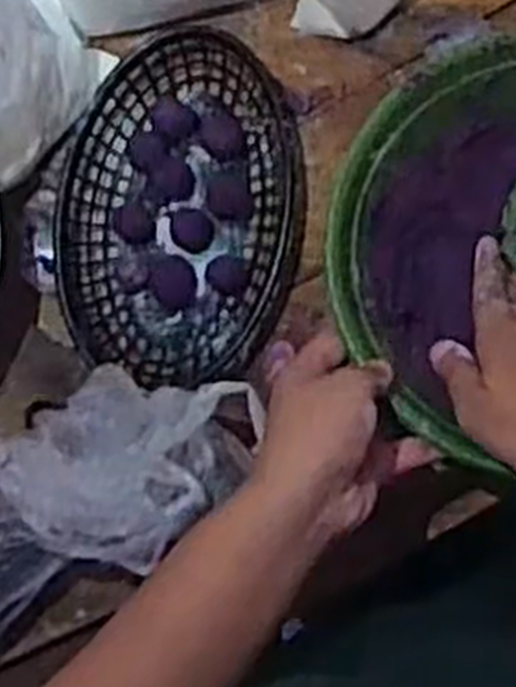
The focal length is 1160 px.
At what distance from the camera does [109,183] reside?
2.347 ft

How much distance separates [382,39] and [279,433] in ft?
0.949

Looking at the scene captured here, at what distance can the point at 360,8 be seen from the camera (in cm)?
69.6

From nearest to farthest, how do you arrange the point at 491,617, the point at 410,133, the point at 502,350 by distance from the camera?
the point at 491,617
the point at 502,350
the point at 410,133

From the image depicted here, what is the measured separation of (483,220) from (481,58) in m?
0.106

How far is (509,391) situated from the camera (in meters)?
0.568

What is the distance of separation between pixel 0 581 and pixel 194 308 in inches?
7.47

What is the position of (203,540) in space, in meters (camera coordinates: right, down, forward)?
(-0.024, 0.088, 0.523)

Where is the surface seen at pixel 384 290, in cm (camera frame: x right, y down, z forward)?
(7.1, -3.0, 64.9)

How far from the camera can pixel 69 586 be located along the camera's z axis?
699 millimetres

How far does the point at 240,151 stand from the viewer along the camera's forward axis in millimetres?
706

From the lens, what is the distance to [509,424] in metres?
0.556

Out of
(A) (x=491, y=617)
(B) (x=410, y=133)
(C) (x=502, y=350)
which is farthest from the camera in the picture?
(B) (x=410, y=133)

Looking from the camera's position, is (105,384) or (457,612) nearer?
(457,612)

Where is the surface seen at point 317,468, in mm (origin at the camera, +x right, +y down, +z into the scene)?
(27, 57, 528)

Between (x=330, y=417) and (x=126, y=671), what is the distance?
0.142 metres

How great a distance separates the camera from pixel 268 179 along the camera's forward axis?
0.703 m

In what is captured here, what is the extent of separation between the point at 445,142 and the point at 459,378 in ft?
0.510

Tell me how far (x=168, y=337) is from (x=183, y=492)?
0.128 meters

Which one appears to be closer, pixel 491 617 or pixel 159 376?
pixel 491 617

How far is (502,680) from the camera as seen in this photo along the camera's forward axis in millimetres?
382

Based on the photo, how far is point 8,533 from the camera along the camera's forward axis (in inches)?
25.38
